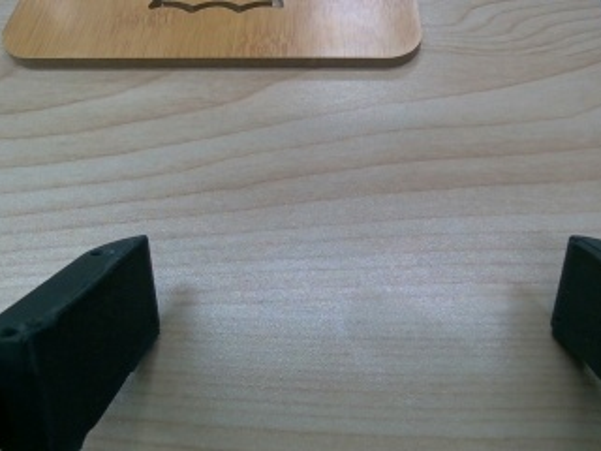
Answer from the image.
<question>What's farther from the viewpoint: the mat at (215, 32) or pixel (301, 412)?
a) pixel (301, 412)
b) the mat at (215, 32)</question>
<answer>b)</answer>
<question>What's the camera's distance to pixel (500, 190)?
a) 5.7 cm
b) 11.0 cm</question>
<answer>b)</answer>
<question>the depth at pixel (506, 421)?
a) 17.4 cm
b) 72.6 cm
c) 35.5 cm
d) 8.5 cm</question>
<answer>d)</answer>
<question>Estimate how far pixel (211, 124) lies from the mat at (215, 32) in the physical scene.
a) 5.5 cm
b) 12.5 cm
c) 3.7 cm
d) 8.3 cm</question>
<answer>c)</answer>
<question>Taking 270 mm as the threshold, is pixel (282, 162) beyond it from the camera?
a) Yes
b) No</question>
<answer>b)</answer>
